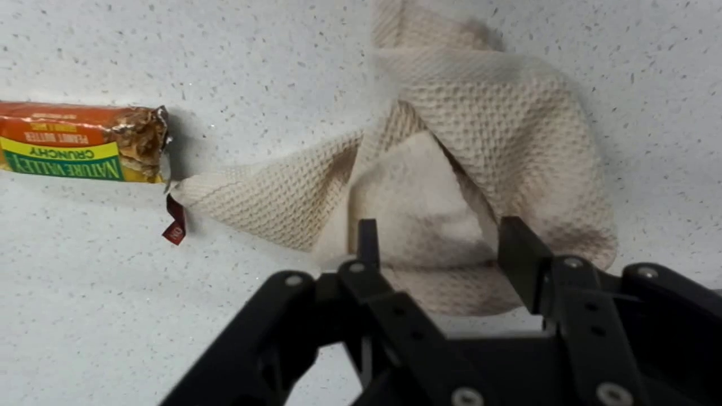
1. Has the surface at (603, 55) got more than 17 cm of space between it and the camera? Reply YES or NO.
YES
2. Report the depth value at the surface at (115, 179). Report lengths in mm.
about 245 mm
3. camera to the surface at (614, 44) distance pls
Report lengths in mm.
about 231 mm
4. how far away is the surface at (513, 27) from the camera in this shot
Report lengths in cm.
about 22.8 cm
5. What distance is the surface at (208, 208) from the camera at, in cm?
about 24.5 cm
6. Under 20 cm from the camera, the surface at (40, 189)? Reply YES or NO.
NO
